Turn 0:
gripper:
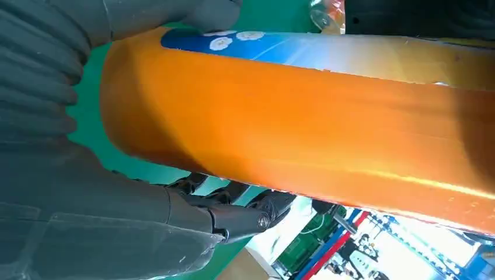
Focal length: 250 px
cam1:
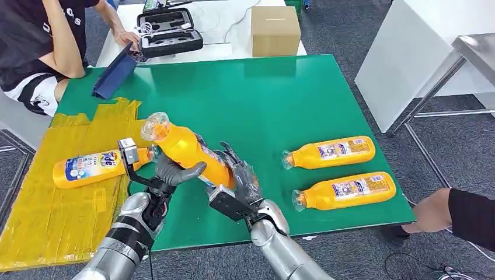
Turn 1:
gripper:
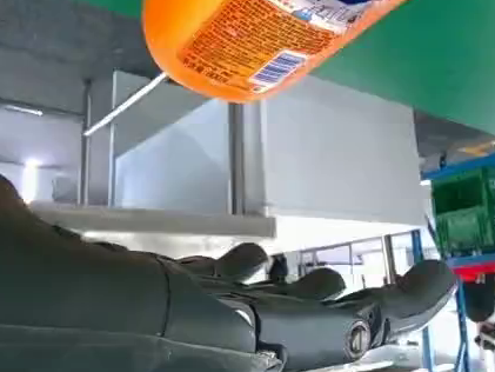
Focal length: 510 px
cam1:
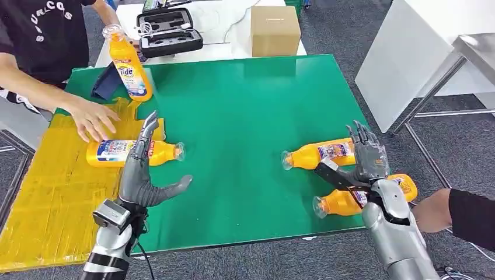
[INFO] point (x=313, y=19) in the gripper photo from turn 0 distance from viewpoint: 339 mm
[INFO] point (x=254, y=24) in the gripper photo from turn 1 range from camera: 195 mm
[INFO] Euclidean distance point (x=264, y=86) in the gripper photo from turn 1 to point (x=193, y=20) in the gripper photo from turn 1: 49 mm
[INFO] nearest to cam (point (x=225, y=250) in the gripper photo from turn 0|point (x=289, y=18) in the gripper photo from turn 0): point (x=289, y=18) in the gripper photo from turn 0
